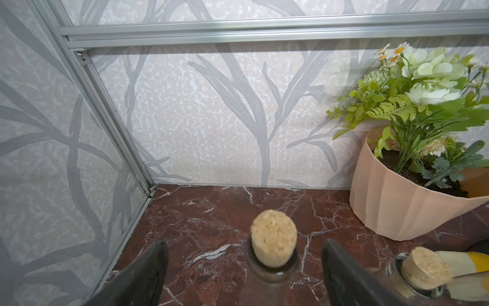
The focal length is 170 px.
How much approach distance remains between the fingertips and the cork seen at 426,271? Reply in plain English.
Only counting the approach direction, the cork seen at 426,271 is forward of the fingertip plane by 0.010 metres.
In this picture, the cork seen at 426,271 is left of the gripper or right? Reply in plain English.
To line up with the cork seen at 426,271, the gripper must shift right.
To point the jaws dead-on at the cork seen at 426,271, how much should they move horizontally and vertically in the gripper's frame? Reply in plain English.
In the gripper's frame, pointing the fingers straight at the cork seen at 426,271 calls for a shift of 0.129 metres right and 0.036 metres down.
